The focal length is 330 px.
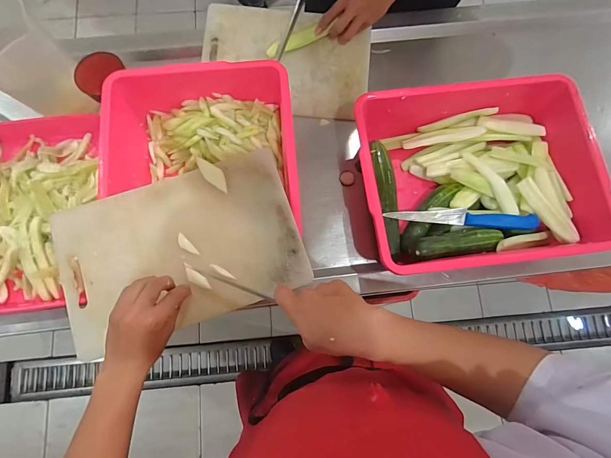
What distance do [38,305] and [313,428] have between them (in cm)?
59.0

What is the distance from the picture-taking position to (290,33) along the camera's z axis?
2.247ft

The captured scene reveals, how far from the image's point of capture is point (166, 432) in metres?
1.34

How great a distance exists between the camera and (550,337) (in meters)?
1.44

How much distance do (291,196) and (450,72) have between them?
0.63 m

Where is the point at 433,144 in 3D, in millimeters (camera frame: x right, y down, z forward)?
(253, -167, 652)

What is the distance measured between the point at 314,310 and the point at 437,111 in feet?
1.50

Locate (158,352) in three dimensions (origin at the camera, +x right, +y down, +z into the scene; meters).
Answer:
(-0.189, 0.159, 0.437)

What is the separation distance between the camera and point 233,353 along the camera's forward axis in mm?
1424

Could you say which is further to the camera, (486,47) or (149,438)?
(149,438)

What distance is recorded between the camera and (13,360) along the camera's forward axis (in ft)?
4.62

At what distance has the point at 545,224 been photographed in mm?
569

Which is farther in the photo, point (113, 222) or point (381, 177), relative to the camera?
point (381, 177)

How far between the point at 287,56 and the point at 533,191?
0.55 m

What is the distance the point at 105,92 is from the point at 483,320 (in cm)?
155.5

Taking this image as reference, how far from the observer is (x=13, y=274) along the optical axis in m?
0.62

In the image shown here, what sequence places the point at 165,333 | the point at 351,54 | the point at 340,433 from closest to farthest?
the point at 340,433, the point at 165,333, the point at 351,54

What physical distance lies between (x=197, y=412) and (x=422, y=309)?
1.01 metres

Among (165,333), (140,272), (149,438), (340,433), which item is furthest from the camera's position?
(149,438)

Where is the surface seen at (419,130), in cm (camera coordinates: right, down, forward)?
(22.6, -19.6, 65.6)

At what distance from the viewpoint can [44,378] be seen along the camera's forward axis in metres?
1.41

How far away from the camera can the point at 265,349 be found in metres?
1.42

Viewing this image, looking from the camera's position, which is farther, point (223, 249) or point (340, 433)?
point (223, 249)
